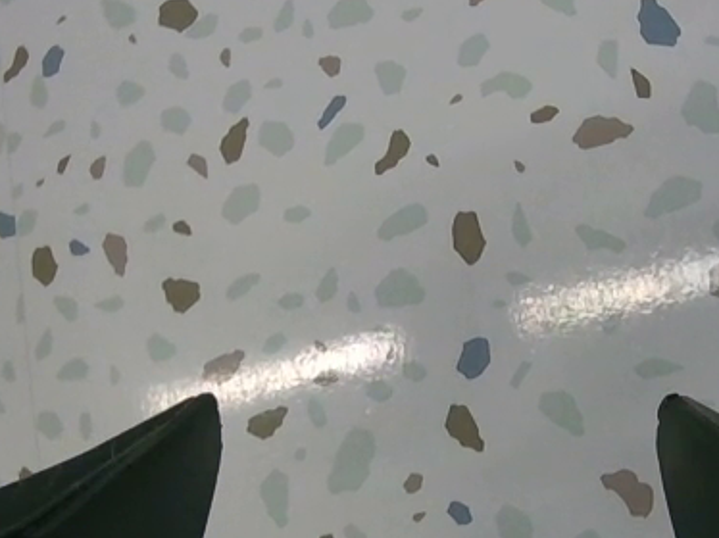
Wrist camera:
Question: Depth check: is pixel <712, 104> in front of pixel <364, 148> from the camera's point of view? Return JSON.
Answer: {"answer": true}

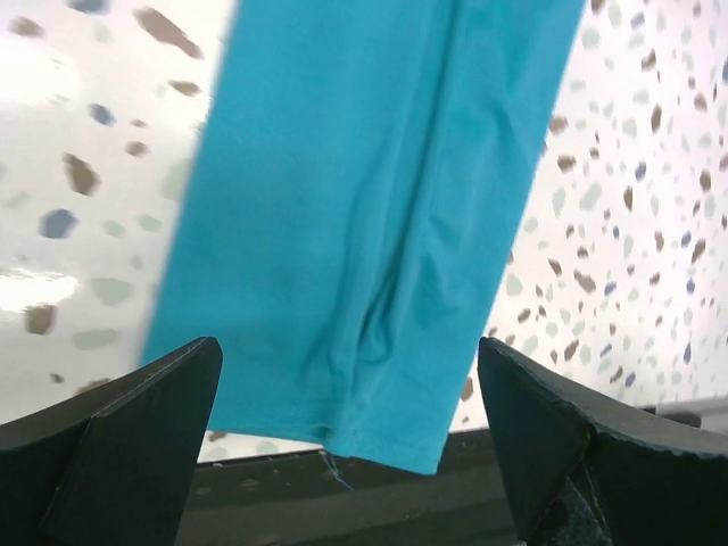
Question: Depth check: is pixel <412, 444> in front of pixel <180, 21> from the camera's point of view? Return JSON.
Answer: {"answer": false}

